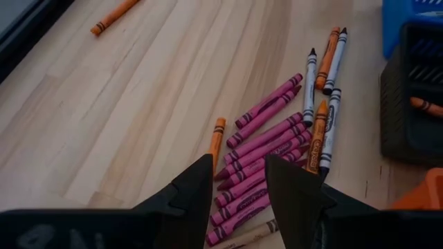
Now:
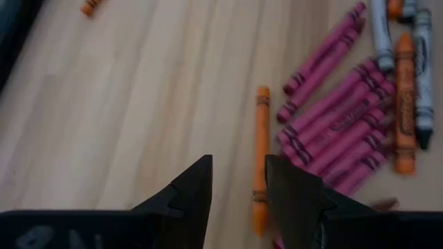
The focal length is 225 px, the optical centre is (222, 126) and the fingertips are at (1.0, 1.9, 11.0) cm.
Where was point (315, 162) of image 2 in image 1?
[247, 180]
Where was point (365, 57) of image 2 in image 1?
[295, 113]
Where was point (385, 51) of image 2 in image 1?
[309, 111]
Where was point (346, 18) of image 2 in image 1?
[288, 82]
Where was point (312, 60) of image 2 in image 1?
[259, 106]
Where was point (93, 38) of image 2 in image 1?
[96, 54]
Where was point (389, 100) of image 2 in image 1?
[305, 145]
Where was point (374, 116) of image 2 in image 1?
[294, 154]
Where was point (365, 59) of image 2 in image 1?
[295, 114]
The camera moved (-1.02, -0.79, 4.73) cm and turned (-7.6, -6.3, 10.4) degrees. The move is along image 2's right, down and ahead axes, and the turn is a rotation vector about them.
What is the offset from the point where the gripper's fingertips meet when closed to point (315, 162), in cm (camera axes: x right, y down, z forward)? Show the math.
In image 1: (247, 180)
Lens distortion: small
Without the rotation = (247, 180) rotated by (7.6, 6.3, -10.4) degrees = (278, 143)
Parallax in x = 278 - 315 = -37 px
Pixels from centre = 278 - 222 = 56 px
Depth = (focal length * move right - pixels from centre * move ahead) / parallax = (225 * (-1.02) - 56 * 4.73) / (-37) = (-229.5 - 264.88) / (-37) = -494.38 / (-37) = 13.4 cm
Right of the camera = (x - centre x) * depth / focal length = (315 - 222) * 13.4 / 225 = 5.5 cm
Down from the camera = (y - centre y) * depth / focal length = (162 - 126) * 13.4 / 225 = 2.1 cm
Offset = (right, down, depth) - fingertips = (5.5, 2.1, 13.4) - (1.0, 1.9, 11.0) = (4.5, 0.2, 2.4) cm
Between the fingers? no
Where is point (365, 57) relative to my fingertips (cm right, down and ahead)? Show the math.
In image 1: (295, 113)
Lens distortion: small
Without the rotation = (295, 113) rotated by (7.6, 6.3, -10.4) degrees = (319, 65)
Parallax in x = 319 - 365 = -46 px
Pixels from centre = 319 - 222 = 97 px
Depth = (focal length * move right - pixels from centre * move ahead) / parallax = (225 * (-1.02) - 97 * 4.73) / (-46) = (-229.5 - 458.81) / (-46) = -688.31 / (-46) = 15.0 cm
Right of the camera ~ 9.7 cm
Down from the camera ~ -4.7 cm
Offset = (right, down, depth) - fingertips = (9.7, -4.7, 15.0) - (1.0, 1.9, 11.0) = (8.7, -6.6, 4.0) cm
Between the fingers? no
